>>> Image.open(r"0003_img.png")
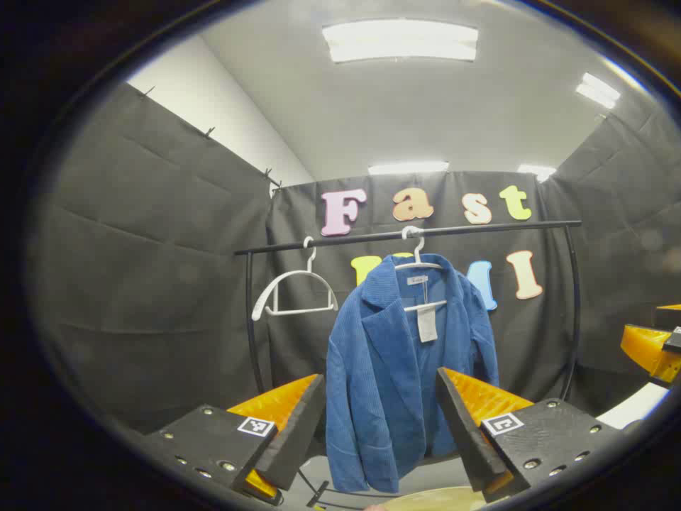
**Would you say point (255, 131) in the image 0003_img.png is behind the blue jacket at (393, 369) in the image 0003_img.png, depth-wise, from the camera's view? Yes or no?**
yes

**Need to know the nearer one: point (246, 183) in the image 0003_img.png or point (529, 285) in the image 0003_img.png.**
point (529, 285) in the image 0003_img.png

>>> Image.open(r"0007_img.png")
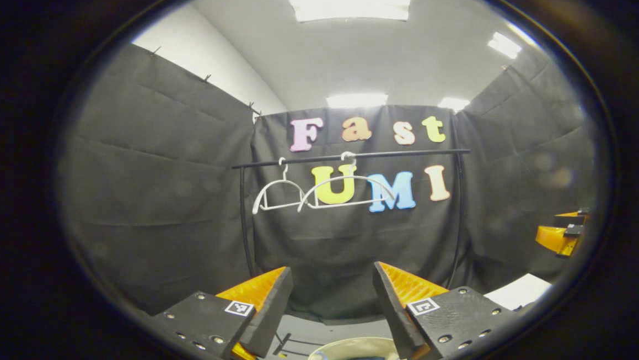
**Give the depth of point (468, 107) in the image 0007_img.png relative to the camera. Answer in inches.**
40.6 inches

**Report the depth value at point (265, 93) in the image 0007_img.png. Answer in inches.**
92.0 inches

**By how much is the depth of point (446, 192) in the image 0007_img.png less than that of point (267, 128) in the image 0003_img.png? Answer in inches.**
42.0 inches

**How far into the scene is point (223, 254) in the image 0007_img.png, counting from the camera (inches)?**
34.8 inches

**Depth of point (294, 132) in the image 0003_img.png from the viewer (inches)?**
93.7 inches

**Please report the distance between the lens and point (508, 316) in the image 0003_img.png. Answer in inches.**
32.6 inches

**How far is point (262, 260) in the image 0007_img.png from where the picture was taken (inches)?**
43.0 inches

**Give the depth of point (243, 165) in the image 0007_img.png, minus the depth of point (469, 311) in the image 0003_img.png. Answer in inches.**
8.9 inches

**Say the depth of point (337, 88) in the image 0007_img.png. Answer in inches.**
104.2 inches

